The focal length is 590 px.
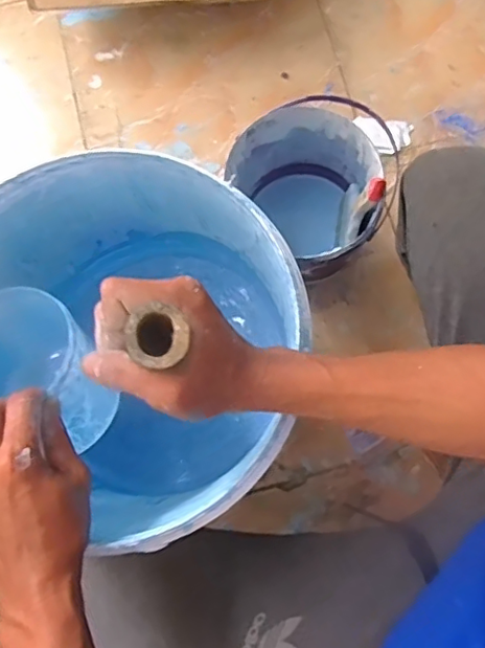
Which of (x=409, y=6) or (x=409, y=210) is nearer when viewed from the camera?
(x=409, y=210)

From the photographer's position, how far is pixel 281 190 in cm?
99.0

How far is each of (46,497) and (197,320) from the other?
15.4 cm

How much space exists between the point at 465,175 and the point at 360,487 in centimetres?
42.3

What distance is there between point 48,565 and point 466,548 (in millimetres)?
311

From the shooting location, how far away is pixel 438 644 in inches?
16.82

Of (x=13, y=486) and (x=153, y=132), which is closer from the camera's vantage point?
(x=13, y=486)

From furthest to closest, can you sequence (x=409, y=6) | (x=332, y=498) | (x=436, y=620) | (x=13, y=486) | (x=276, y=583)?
(x=409, y=6)
(x=332, y=498)
(x=276, y=583)
(x=436, y=620)
(x=13, y=486)

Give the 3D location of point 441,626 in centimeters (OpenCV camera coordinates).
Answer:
(14.5, 21.5, 43.8)

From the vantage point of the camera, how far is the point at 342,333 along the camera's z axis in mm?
838

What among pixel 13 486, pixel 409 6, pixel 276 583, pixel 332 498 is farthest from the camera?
pixel 409 6

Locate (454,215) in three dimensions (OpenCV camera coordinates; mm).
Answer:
(205, -106, 549)

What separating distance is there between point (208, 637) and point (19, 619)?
0.199 metres

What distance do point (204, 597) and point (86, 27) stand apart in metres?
0.834

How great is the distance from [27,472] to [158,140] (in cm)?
61.7

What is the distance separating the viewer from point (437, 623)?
1.451ft

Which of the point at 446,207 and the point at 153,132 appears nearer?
the point at 446,207

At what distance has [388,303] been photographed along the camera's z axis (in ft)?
2.650

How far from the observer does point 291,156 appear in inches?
31.17

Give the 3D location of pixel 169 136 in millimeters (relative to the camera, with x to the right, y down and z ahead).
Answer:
(-109, -288, 897)

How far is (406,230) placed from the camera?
59.5 cm

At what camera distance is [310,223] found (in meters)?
1.011

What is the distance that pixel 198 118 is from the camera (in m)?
0.892
